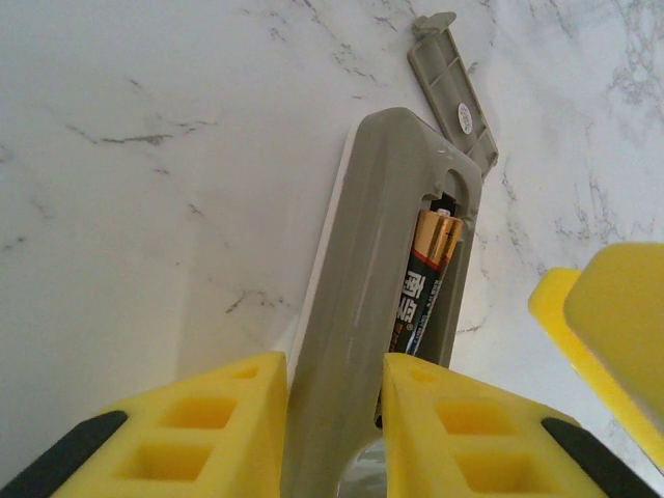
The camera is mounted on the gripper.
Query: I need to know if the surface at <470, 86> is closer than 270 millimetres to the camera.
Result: yes
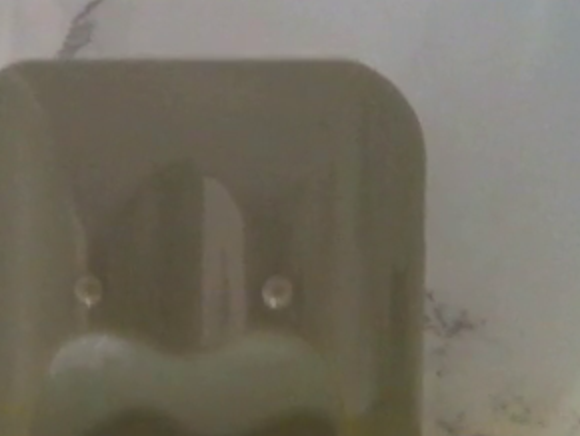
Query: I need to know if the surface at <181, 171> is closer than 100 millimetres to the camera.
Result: yes
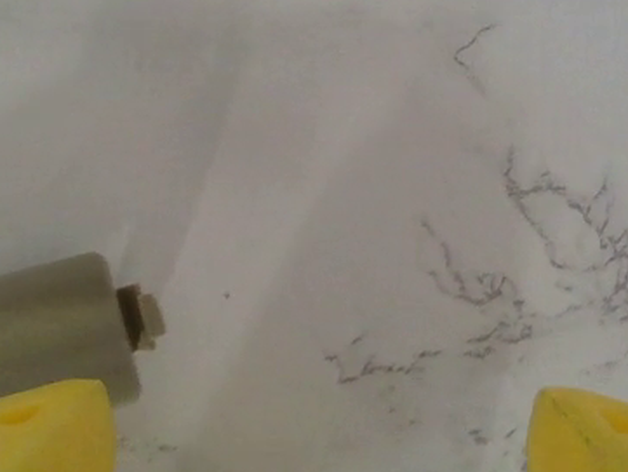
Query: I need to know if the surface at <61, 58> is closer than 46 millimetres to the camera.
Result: no
